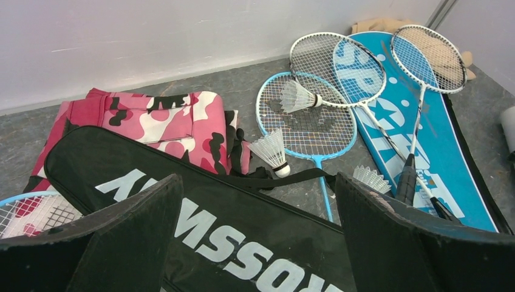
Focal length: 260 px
Between the white feather shuttlecock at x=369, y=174 and the black cover at x=243, y=235, the object the gripper's fingertips would have to travel farther to reach is the white feather shuttlecock.
Carrying the black cover at x=243, y=235 to the black racket handle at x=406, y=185 means a horizontal move to the right in the frame.
Looking at the image, the black racket handle is positioned relative to the black cover at x=243, y=235 in this vertical direction: up.
